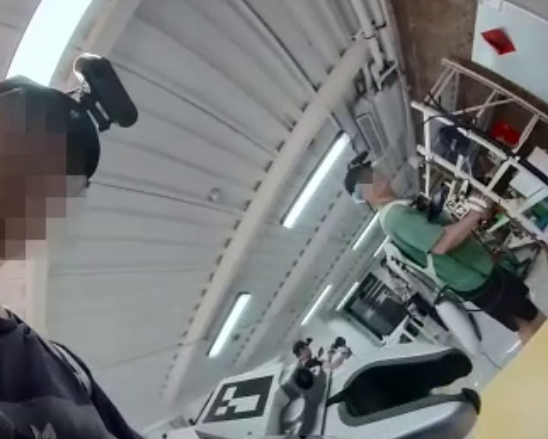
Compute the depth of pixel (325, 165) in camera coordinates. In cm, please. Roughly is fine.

Somewhere near 278 cm.

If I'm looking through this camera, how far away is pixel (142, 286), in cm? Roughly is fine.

Close to 227 cm.

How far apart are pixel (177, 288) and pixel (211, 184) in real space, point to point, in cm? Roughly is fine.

Roughly 115 cm in a straight line.

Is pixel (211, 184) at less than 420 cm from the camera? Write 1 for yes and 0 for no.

1

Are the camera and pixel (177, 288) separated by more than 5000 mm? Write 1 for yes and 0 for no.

0

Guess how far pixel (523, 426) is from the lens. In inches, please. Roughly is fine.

Depth: 8 in.

